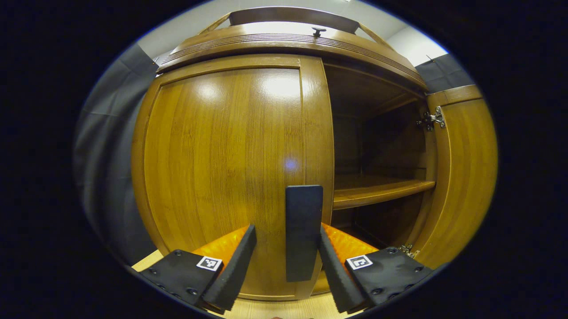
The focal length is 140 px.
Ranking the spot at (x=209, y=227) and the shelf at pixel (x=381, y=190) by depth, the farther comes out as the shelf at pixel (x=381, y=190).
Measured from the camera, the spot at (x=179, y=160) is 0.136 m away.
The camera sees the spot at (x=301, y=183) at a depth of 0.146 m.
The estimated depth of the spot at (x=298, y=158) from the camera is 0.146 m.
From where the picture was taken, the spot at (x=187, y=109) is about 0.134 m away.
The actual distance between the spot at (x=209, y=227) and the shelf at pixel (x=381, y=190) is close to 0.257 m.
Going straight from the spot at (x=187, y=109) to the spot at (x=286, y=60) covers 0.143 m.
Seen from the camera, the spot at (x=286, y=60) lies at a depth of 0.140 m.
